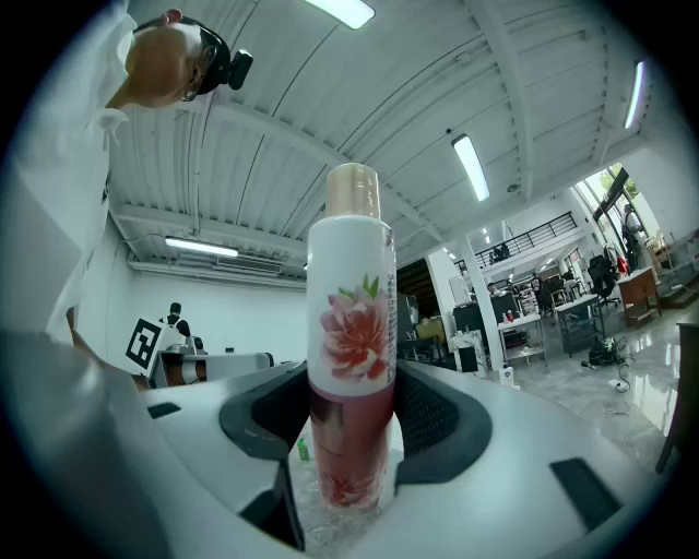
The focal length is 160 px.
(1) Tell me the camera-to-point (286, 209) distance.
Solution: 2.17 m
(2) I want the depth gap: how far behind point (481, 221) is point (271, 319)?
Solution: 0.91 m
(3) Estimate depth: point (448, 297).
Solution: 3.80 m
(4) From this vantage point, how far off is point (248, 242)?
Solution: 2.69 m
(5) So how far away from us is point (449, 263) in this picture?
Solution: 5.03 m
